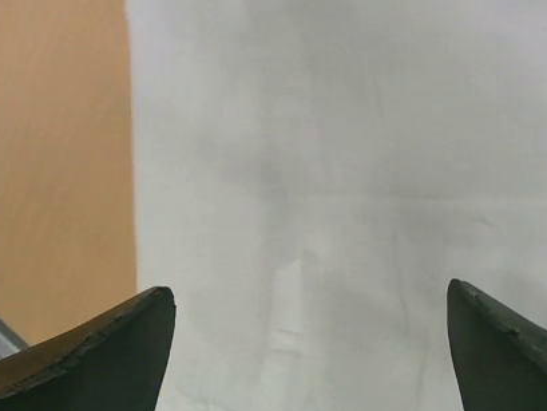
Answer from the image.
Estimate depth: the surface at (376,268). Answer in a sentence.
From the look of it, the surface at (376,268) is 21.2cm from the camera.

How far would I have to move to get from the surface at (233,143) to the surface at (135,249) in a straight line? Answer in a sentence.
Between the surface at (233,143) and the surface at (135,249), the distance is 8.7cm.

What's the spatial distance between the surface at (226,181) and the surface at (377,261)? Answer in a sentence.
Taking depth into account, the surface at (226,181) and the surface at (377,261) are 7.6cm apart.

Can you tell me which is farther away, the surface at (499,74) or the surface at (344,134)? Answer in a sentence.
When the surface at (499,74) and the surface at (344,134) are compared by camera distance, the farther is the surface at (344,134).

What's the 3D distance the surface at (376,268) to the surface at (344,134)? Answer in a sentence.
The segment joining the surface at (376,268) and the surface at (344,134) has a length of 5.5cm.

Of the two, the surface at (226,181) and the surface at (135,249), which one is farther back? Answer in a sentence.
Of the surface at (226,181) and the surface at (135,249), the one sitting further away is the surface at (135,249).

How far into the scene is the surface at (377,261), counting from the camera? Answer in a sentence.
In camera coordinates, the surface at (377,261) has a depth of 21.1cm.

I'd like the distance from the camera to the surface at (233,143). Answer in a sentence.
The surface at (233,143) has a depth from the camera of 23.5cm.

